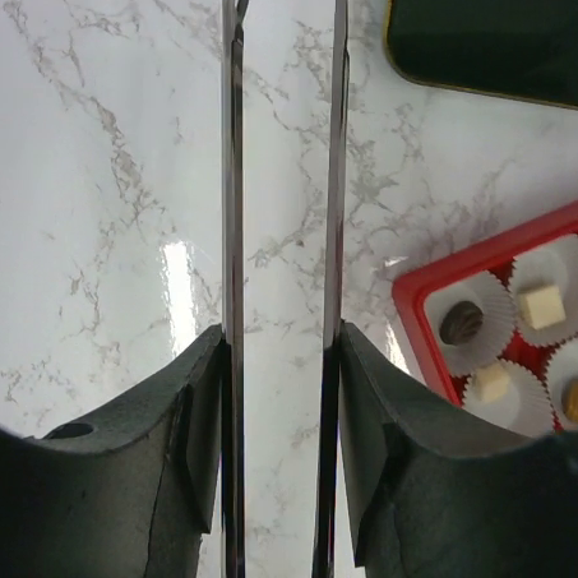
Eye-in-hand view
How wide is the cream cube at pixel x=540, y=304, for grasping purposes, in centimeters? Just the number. 3.1
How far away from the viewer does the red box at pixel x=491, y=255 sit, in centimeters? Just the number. 32.9
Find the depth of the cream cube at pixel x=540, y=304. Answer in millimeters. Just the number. 361
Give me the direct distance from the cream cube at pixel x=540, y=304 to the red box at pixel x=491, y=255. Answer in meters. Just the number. 0.068
